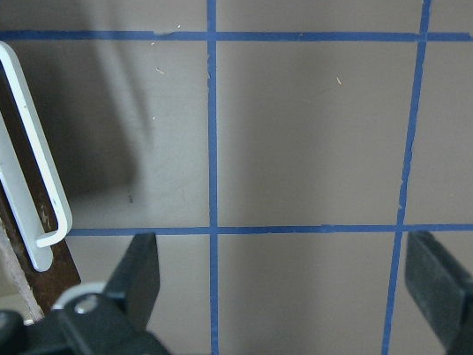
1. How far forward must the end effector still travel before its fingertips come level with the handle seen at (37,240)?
The handle seen at (37,240): 154 mm.
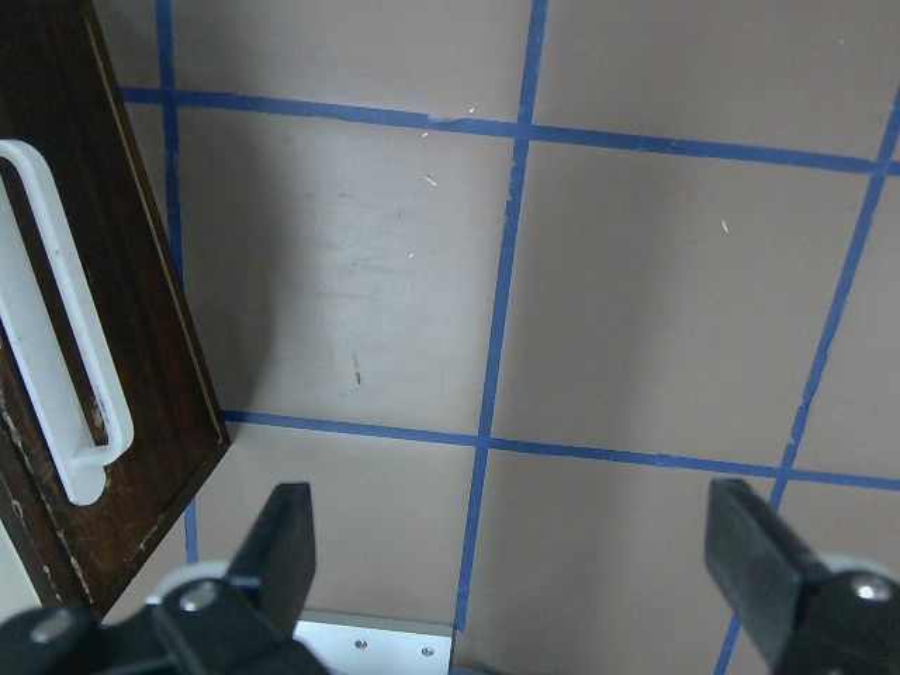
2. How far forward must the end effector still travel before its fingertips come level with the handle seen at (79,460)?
The handle seen at (79,460): 164 mm.
